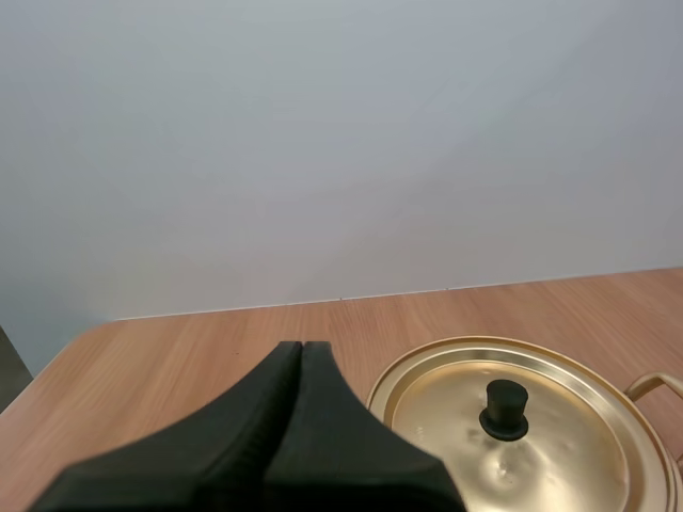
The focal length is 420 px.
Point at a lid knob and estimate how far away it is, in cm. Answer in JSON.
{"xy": [504, 421], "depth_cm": 22.8}
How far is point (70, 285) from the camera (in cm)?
51.7
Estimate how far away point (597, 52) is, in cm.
42.0
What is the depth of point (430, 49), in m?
0.411
